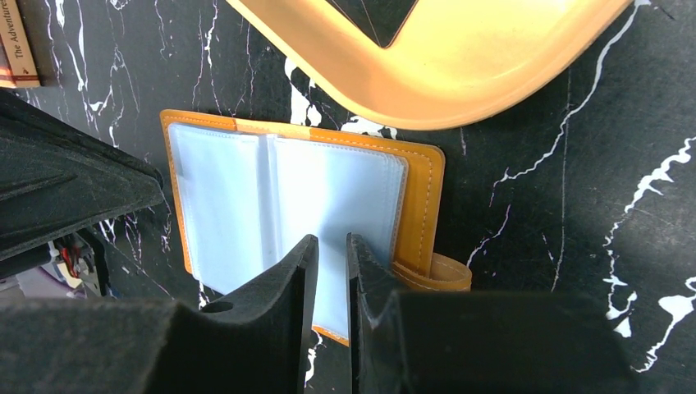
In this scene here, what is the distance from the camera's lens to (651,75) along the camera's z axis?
3.47 inches

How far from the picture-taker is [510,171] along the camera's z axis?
0.114 m

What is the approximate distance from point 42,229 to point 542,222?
0.196 meters

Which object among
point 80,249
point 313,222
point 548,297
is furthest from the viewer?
point 80,249

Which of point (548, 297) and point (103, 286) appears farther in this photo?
point (103, 286)

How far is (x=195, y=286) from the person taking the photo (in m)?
0.255

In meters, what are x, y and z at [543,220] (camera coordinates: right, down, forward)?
(0.062, 0.006, 0.112)

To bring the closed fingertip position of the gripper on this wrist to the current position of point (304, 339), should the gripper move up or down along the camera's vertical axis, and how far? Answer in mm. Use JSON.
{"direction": "down", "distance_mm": 31}

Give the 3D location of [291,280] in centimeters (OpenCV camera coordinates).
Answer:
(-1.5, 2.1, 9.5)

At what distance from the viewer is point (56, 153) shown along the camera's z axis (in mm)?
142

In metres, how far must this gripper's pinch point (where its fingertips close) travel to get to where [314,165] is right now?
0.033

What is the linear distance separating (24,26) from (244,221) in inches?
10.61

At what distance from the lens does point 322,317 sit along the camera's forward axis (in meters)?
0.175

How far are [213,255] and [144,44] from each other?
0.415ft

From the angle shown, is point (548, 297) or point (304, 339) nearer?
point (548, 297)

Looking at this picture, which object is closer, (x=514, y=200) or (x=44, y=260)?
(x=514, y=200)

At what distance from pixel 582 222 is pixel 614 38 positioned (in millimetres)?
51

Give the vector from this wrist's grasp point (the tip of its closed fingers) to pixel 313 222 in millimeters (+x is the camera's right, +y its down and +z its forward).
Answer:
(-8, -8, 11)

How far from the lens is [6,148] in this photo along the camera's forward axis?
13.4 centimetres

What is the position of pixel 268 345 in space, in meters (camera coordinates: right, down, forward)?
(-0.015, 0.028, 0.069)

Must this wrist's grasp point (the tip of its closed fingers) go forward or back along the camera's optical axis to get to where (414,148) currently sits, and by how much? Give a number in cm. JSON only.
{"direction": "back", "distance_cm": 2.3}

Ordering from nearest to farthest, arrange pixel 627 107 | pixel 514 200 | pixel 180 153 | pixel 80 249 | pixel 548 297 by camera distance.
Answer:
pixel 548 297, pixel 627 107, pixel 514 200, pixel 180 153, pixel 80 249

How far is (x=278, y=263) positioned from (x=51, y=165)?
0.111 metres

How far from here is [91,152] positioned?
15.2 centimetres

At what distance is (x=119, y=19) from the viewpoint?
0.206 m

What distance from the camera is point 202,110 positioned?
0.189 metres

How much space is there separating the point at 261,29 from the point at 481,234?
0.096 meters
